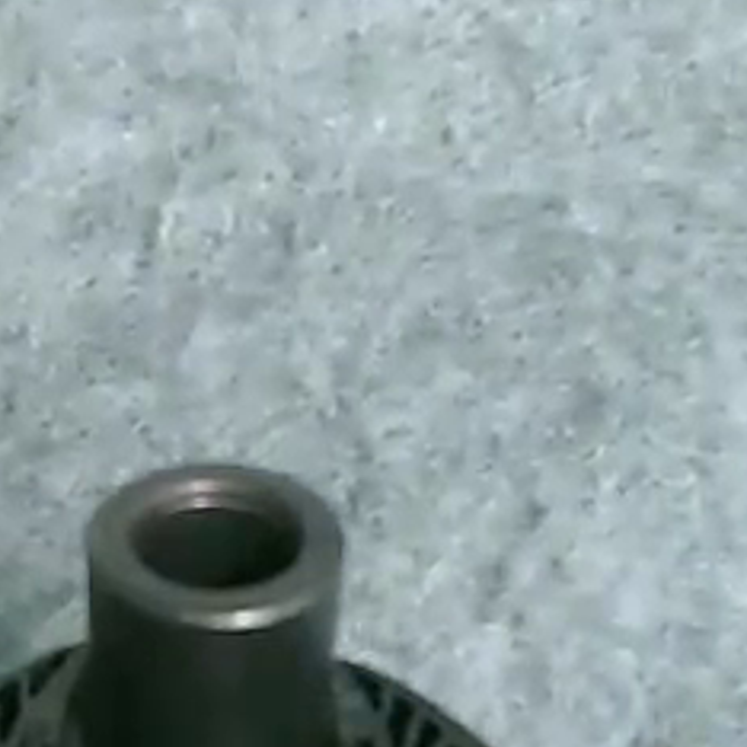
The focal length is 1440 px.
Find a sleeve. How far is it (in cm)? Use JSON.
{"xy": [209, 675], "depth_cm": 10.4}
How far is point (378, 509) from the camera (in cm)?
17.7
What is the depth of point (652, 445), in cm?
17.6
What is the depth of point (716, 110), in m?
0.198
